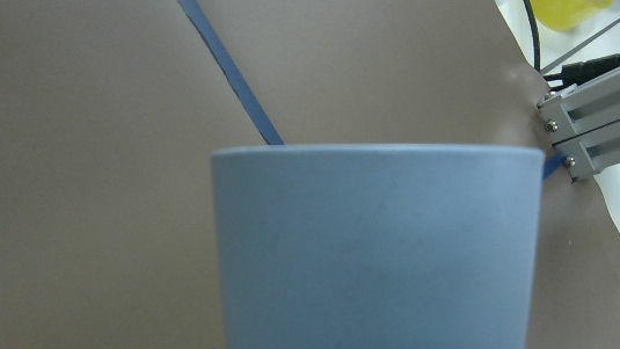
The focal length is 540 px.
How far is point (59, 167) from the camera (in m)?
0.248
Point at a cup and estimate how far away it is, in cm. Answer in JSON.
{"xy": [377, 262], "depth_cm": 9.9}
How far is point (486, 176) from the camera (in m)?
0.098
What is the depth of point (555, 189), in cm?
42.2
